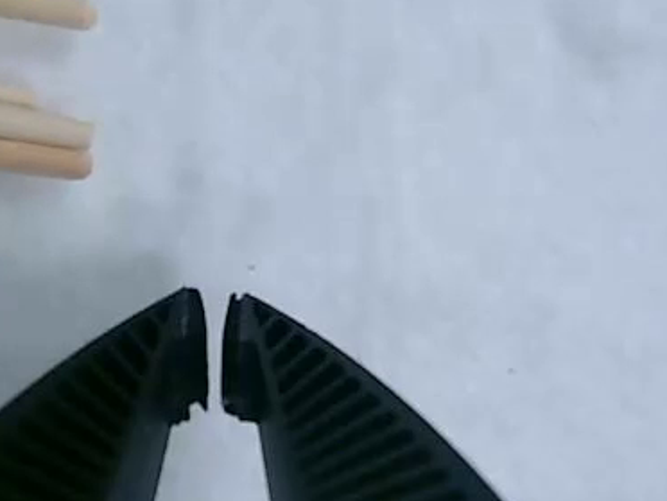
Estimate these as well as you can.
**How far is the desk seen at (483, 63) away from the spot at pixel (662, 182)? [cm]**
~5.3 centimeters

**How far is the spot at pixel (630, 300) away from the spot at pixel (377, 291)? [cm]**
~6.2 centimeters

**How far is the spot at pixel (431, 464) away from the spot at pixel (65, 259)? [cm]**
~8.6 centimeters

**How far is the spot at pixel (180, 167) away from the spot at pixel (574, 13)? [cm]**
~10.2 centimeters

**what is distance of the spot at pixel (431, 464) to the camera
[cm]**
~9.9 centimeters

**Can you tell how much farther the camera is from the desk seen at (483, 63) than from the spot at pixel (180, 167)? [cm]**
~2.5 centimeters

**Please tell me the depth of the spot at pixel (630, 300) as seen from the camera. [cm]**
~19.6 centimeters

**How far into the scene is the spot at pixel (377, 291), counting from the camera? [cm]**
~17.6 centimeters

